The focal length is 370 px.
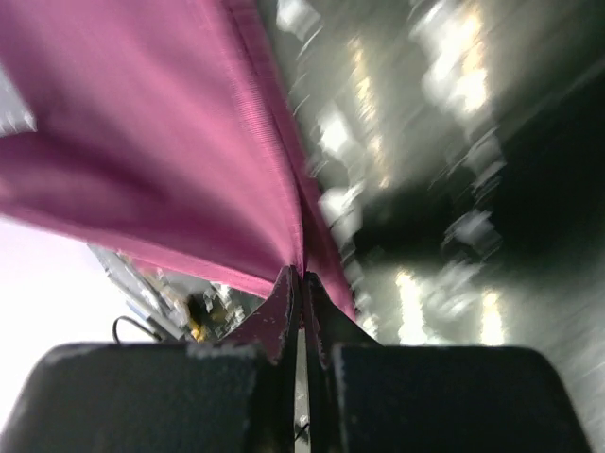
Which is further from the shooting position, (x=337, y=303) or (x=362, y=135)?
(x=337, y=303)

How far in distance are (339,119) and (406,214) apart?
0.108 ft

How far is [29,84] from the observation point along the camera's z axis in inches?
8.97

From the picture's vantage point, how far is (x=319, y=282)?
128 mm

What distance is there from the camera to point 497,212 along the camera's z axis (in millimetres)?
87

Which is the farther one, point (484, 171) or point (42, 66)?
point (42, 66)

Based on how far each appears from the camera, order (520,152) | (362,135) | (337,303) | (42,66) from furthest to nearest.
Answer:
(42,66) → (337,303) → (362,135) → (520,152)

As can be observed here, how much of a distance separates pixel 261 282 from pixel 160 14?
11.6 cm

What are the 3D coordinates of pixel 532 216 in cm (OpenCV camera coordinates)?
(5.0, -0.3, 8.1)

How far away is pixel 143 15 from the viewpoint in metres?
0.128

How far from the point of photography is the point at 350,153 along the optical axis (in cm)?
10.8

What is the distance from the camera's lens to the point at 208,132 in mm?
142

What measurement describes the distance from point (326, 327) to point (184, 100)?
0.341ft

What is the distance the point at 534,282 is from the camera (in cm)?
9.0

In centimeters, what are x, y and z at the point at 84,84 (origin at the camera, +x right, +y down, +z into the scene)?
(-11.5, -7.6, 19.0)

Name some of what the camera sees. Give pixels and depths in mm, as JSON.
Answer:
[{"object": "fabric", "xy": [171, 160], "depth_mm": 180}]

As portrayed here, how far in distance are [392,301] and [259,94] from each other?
3.33 inches

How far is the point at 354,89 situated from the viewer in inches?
3.72
